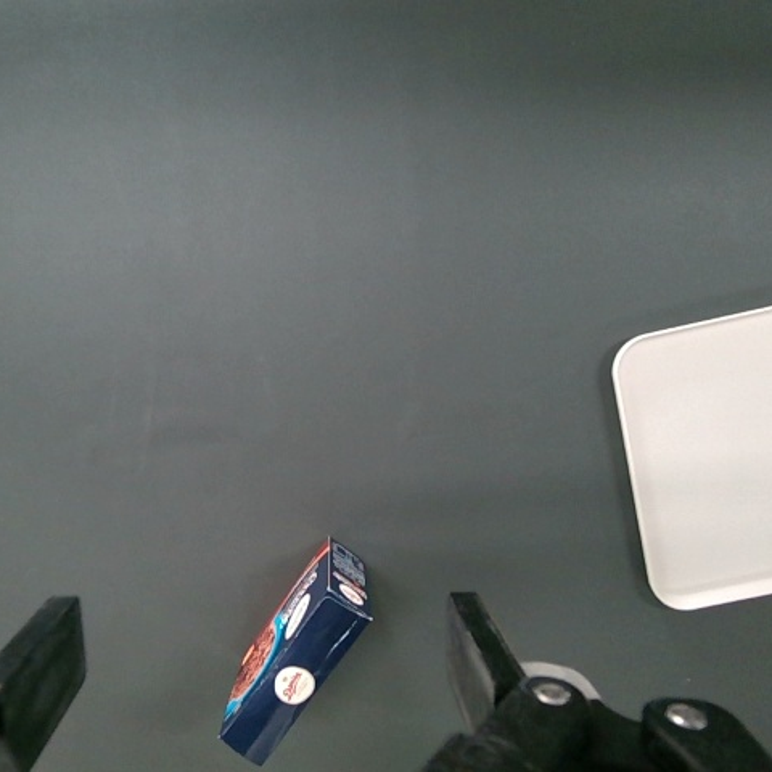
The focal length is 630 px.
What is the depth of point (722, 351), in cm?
56.5
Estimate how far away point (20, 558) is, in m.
0.608
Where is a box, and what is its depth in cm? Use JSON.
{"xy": [298, 676], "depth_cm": 47.7}
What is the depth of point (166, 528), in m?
0.600
